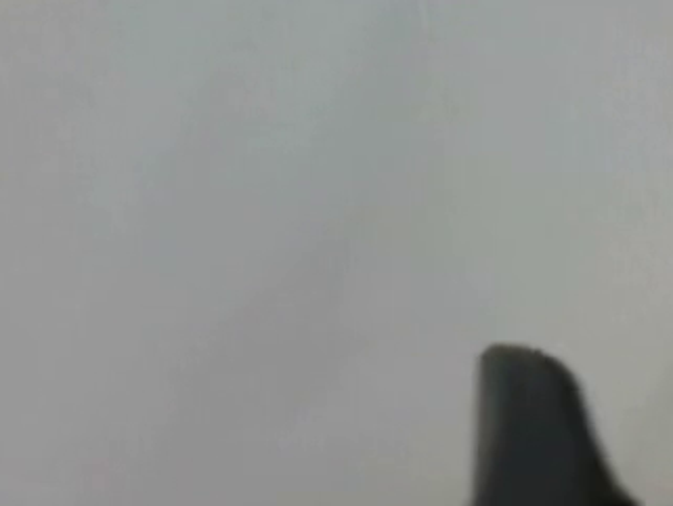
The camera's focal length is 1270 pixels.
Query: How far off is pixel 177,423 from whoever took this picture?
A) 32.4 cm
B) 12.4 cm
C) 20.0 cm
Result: A)
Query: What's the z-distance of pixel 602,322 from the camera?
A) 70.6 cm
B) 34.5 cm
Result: B)
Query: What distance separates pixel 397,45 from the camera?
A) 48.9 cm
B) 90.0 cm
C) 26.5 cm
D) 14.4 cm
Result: C)
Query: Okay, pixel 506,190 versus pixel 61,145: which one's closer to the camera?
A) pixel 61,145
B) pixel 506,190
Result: A)
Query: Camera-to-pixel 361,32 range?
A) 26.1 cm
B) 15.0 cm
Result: A)
